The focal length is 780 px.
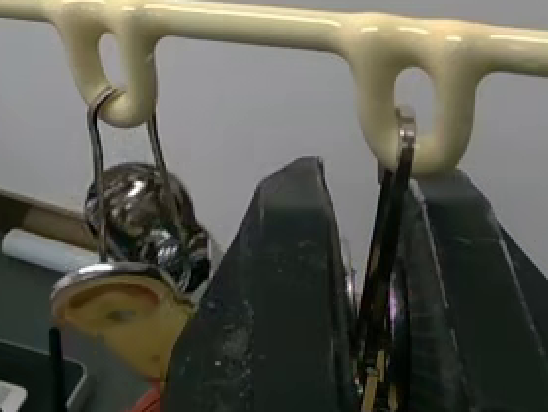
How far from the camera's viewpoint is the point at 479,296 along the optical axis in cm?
7.2

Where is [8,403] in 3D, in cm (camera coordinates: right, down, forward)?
(-32.2, 23.7, 98.3)

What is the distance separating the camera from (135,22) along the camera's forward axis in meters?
0.099

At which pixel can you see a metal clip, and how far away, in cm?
(379, 304), 8.9 cm

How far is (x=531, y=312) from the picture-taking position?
0.071 m

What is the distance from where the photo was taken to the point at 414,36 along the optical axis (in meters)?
0.085

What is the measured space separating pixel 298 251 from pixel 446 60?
0.093 ft

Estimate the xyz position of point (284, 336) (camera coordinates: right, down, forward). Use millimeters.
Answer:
(1, 11, 68)

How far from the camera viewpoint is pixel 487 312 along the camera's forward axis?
0.070 metres

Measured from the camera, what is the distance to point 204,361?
68 millimetres

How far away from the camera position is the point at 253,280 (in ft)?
0.242

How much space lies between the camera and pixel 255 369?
0.066 m
